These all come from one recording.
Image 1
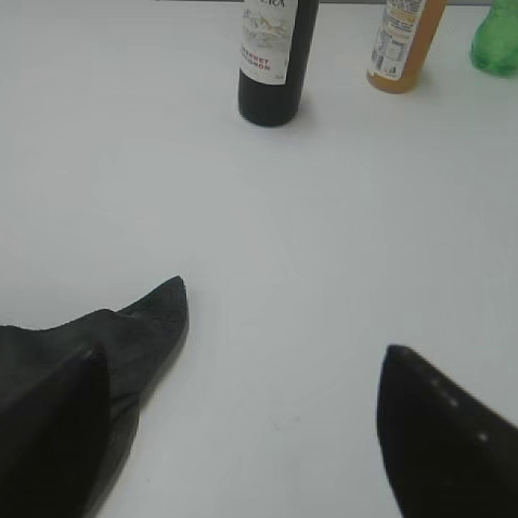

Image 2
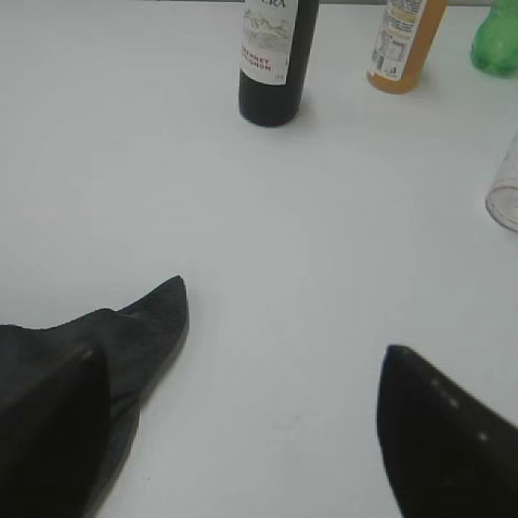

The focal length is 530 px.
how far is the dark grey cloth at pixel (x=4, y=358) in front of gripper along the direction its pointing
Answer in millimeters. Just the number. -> 155
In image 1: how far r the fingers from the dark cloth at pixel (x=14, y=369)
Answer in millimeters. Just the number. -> 218
